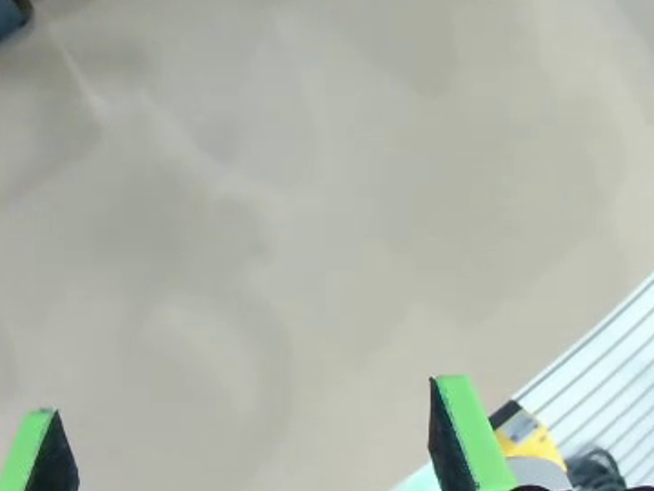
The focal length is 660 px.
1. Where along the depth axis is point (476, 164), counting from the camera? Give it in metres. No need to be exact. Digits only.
0.40
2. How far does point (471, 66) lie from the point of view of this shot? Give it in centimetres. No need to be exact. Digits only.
39
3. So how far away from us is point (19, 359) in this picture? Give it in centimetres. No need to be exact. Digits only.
35
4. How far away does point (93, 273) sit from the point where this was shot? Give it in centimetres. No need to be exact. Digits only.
35
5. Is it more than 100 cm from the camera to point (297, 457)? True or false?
false
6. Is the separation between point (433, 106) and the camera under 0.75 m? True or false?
true
